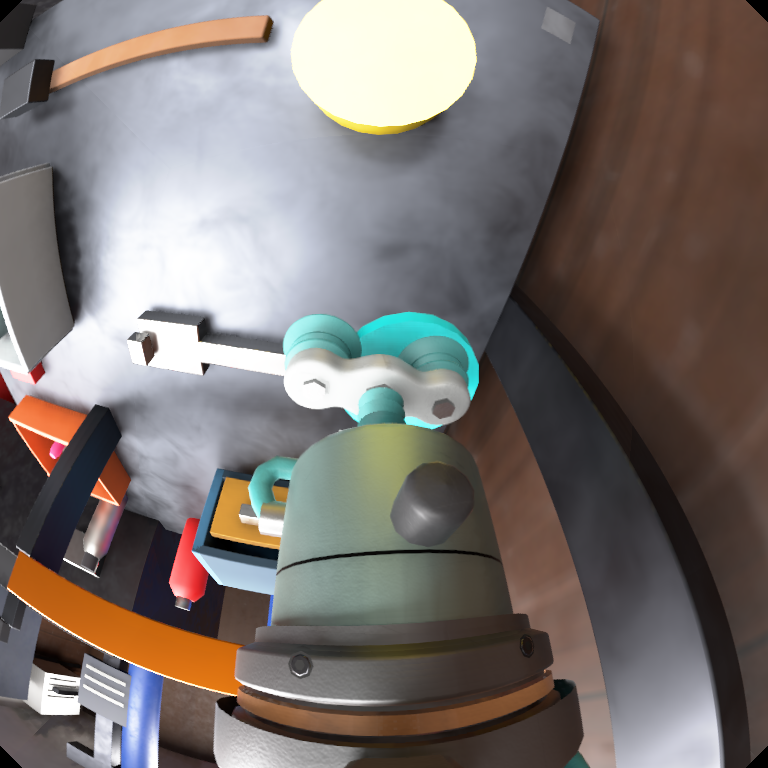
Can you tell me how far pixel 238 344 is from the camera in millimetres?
258

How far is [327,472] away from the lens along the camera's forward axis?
0.204 ft

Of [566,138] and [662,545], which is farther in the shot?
[566,138]

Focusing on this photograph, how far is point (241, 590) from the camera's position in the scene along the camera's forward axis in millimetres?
2339

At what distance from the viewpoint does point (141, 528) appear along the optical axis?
1.636 feet

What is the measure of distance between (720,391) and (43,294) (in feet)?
1.74

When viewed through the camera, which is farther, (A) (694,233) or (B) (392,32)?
(A) (694,233)

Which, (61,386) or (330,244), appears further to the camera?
(61,386)

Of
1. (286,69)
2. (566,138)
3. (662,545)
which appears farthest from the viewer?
(566,138)

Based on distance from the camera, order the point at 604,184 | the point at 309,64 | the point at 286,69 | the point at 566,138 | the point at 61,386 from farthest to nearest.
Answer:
the point at 61,386 → the point at 604,184 → the point at 566,138 → the point at 286,69 → the point at 309,64

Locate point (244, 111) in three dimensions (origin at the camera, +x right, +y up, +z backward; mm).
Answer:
(-97, 190, -149)

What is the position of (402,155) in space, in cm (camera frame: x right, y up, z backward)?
(1.3, 15.8, -18.0)

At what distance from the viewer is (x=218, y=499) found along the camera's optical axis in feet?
1.20

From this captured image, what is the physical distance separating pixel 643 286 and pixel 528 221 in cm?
10.2

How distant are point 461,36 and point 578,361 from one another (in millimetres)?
214

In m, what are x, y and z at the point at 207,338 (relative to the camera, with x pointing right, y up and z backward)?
(-0.159, 0.041, -0.254)

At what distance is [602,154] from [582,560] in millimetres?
328

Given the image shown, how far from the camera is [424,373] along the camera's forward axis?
0.384ft

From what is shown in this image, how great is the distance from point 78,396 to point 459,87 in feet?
1.77

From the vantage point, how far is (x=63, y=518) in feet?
0.69

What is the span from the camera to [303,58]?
3.98 inches

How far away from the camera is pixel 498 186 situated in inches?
7.62

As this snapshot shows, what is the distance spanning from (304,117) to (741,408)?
0.32 metres
